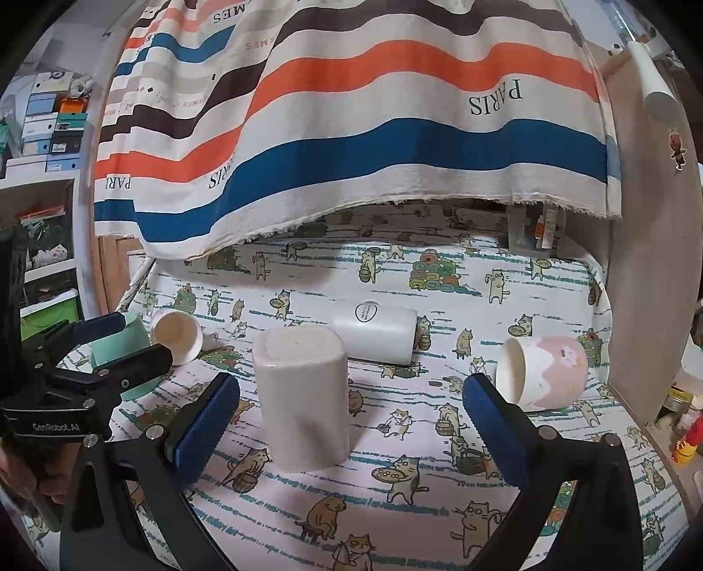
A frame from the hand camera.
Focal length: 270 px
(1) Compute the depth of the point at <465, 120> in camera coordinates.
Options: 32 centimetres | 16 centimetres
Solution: 32 centimetres
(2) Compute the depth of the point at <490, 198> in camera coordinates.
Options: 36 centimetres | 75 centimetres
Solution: 36 centimetres
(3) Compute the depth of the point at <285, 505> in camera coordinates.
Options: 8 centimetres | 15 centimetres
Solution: 15 centimetres
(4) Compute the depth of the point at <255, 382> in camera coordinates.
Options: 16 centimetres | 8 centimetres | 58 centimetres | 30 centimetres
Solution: 30 centimetres
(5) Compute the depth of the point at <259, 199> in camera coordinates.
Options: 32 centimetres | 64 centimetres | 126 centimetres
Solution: 32 centimetres
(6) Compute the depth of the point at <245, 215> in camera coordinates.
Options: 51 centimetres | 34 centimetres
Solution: 34 centimetres
